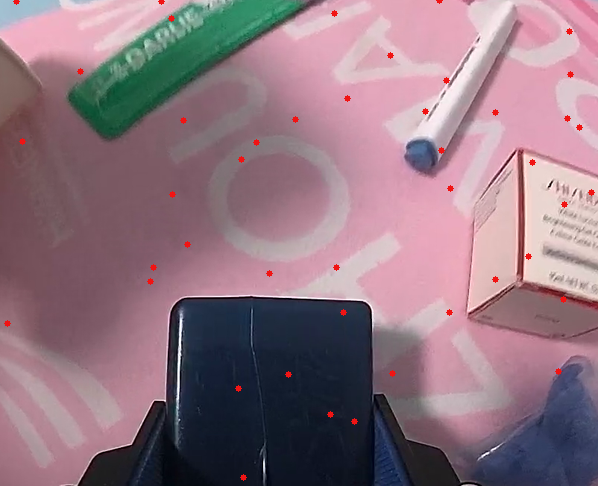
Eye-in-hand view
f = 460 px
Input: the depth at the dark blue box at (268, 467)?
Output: ~9.5 cm
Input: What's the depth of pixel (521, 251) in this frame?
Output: ~11.1 cm
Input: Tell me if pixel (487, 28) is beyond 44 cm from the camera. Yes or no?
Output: No
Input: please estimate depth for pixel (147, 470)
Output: ~8.2 cm
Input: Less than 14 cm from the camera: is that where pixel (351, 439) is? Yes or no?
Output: Yes
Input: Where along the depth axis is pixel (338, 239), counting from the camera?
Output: ~15.4 cm
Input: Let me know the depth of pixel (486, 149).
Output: ~17.0 cm
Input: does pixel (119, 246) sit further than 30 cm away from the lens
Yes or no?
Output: No
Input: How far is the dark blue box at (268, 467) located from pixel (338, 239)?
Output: ~8.2 cm
